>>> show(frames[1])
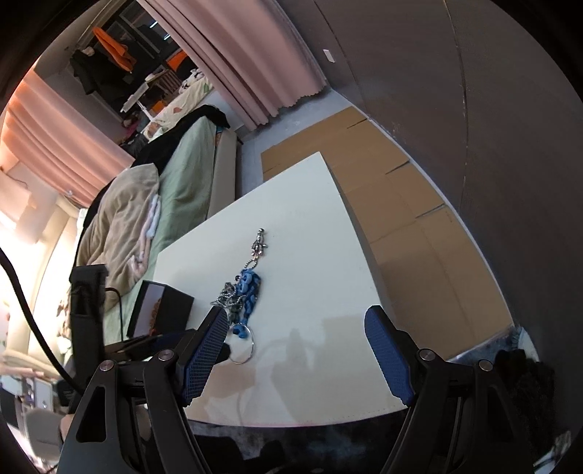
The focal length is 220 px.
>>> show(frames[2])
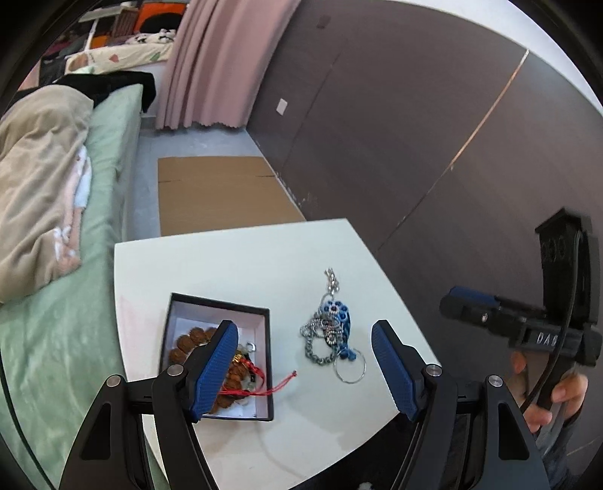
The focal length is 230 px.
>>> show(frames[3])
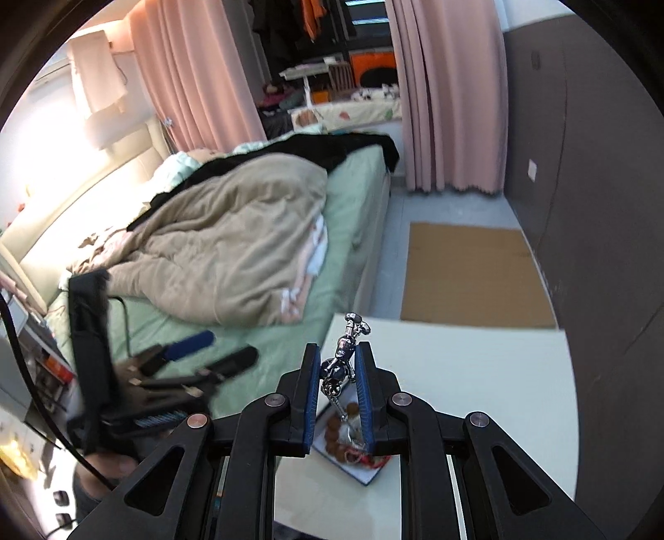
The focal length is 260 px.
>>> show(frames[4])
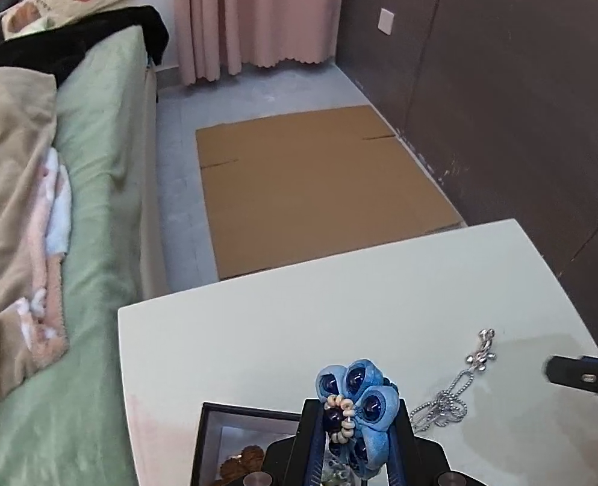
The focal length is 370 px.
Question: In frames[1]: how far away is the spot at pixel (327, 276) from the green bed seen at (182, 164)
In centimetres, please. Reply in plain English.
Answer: The Euclidean distance from the green bed seen at (182, 164) to the spot at pixel (327, 276) measures 82.6 centimetres.

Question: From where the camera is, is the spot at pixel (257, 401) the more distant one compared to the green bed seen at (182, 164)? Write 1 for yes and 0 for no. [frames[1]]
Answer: 0

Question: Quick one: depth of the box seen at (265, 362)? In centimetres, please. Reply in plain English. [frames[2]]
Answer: The box seen at (265, 362) appears at a camera distance of 20.3 centimetres.

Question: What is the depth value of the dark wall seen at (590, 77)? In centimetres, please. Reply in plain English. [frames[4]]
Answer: The dark wall seen at (590, 77) appears at a camera distance of 49.4 centimetres.

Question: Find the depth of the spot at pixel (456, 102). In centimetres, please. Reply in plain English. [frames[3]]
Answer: The depth at the spot at pixel (456, 102) is 106.1 centimetres.

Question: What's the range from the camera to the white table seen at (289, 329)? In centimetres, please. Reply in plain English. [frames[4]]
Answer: From where the picture was taken, the white table seen at (289, 329) is about 30.2 centimetres away.

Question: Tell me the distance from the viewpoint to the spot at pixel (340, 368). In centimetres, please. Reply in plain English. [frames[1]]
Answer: The distance between the camera and the spot at pixel (340, 368) comes out to 18.3 centimetres.

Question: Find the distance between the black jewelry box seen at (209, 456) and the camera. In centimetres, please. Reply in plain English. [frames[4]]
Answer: Relative to the camera, the black jewelry box seen at (209, 456) sits at a depth of 20.5 centimetres.

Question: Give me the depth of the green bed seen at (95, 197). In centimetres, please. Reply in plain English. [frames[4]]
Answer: The green bed seen at (95, 197) sits 43.7 centimetres from the camera.

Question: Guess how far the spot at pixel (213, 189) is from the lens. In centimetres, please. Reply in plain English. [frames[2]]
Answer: The spot at pixel (213, 189) is at a depth of 105.0 centimetres.

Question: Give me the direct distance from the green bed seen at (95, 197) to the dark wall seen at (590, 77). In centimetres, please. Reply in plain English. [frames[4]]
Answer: The Euclidean distance from the green bed seen at (95, 197) to the dark wall seen at (590, 77) measures 84.3 centimetres.

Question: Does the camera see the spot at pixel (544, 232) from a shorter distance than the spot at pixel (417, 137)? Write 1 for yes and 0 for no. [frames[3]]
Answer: 1

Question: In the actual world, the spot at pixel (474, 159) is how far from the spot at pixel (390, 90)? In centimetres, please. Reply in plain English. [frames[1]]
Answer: The 3D distance between the spot at pixel (474, 159) and the spot at pixel (390, 90) comes to 42.5 centimetres.

